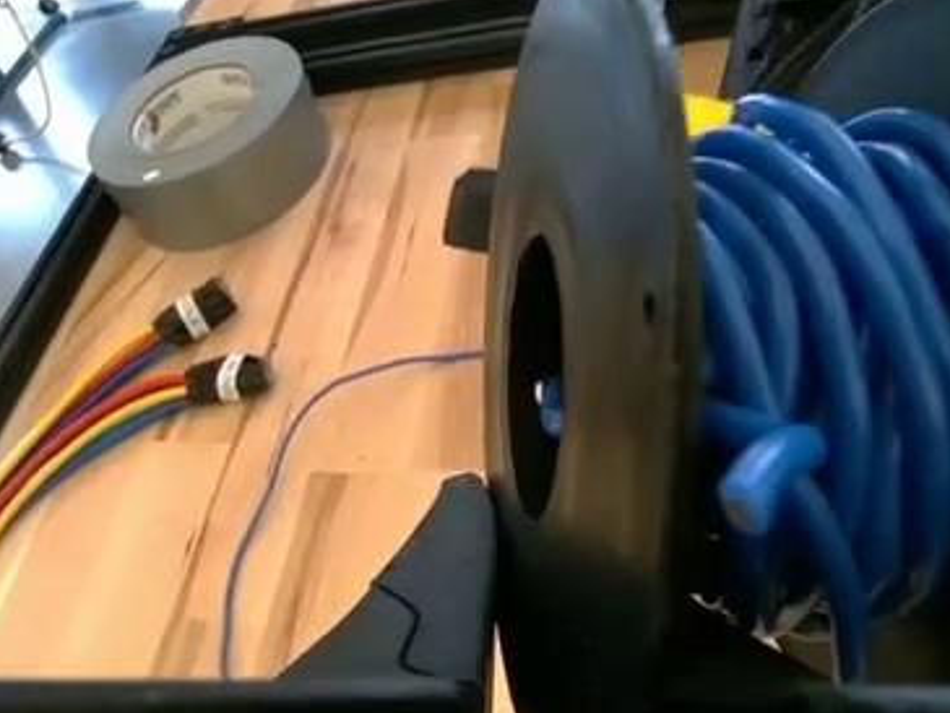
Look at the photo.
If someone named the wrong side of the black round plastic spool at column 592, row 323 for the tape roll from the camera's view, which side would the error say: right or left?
right
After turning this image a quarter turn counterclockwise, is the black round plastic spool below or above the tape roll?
above
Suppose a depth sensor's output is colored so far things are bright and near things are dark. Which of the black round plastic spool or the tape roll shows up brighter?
the tape roll
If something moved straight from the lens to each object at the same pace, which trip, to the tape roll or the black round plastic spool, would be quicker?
the black round plastic spool
